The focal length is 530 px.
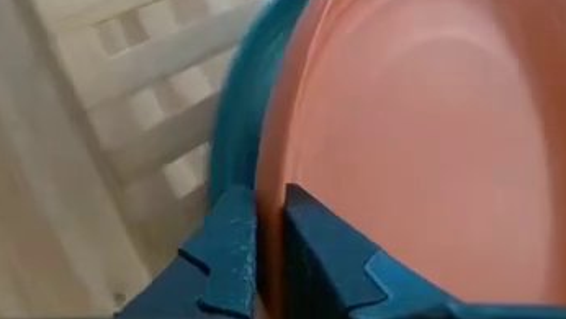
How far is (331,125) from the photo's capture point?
0.144 m

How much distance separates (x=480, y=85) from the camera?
183mm

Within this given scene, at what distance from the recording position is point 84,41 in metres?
0.168

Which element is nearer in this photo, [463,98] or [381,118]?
[381,118]

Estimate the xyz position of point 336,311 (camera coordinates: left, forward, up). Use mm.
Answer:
(-6, 67, -18)

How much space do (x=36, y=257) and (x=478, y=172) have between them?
25.1 cm

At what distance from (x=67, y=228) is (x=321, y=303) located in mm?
285

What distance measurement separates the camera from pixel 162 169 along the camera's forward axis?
18.2 cm

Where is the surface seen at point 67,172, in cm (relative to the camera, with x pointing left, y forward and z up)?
(13.6, 32.3, -0.9)

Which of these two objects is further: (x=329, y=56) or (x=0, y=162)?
(x=0, y=162)

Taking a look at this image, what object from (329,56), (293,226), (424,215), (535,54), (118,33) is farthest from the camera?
(118,33)

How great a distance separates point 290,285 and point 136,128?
0.108 metres

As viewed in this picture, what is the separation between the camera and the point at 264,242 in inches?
3.71

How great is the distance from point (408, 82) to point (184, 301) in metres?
0.119

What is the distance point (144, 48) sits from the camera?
0.596ft

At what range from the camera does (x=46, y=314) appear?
30.8 centimetres

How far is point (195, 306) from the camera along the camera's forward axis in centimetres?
6.1

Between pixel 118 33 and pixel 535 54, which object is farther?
pixel 118 33

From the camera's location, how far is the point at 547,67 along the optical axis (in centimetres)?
20.2

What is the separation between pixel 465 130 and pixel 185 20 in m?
0.264

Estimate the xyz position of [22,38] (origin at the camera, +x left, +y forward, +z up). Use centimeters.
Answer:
(16.4, 31.1, 7.6)

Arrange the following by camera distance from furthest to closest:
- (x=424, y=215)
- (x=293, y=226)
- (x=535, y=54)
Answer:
(x=535, y=54), (x=424, y=215), (x=293, y=226)

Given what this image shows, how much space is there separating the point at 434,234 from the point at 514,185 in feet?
0.142
